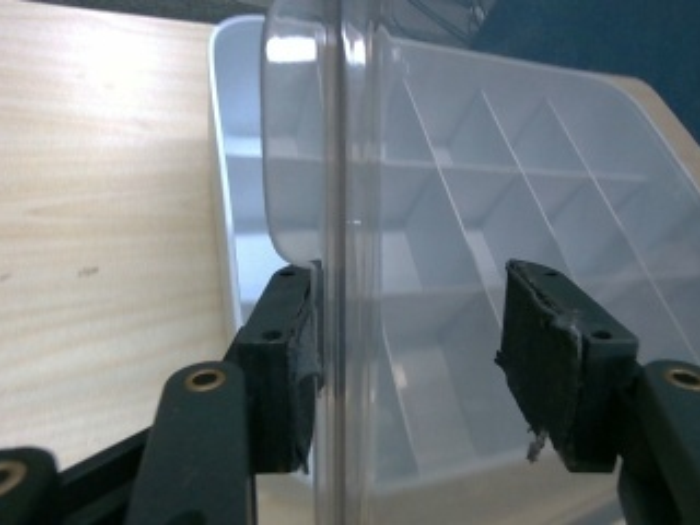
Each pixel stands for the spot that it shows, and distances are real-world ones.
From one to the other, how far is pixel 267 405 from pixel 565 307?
0.166 feet

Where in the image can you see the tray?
(230,165)

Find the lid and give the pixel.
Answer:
[344,165]

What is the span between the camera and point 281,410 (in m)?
0.07

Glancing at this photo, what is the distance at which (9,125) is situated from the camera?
0.26 metres

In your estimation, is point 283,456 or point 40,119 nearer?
point 283,456

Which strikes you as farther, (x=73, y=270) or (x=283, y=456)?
(x=73, y=270)

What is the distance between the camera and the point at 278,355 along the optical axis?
2.77 inches

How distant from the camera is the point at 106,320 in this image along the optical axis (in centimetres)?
22.4

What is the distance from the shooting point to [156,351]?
22.5cm

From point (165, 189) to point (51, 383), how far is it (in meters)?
0.12

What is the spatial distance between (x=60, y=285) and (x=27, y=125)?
0.10 m

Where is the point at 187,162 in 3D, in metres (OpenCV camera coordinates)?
(-0.096, -0.059, 0.285)

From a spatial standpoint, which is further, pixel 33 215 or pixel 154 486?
pixel 33 215

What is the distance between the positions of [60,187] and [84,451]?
0.442 ft

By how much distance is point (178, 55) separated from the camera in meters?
0.33

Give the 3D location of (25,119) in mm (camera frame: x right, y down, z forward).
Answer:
(-176, -78, 265)

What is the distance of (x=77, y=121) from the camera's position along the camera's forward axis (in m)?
0.28

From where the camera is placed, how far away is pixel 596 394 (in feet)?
0.23
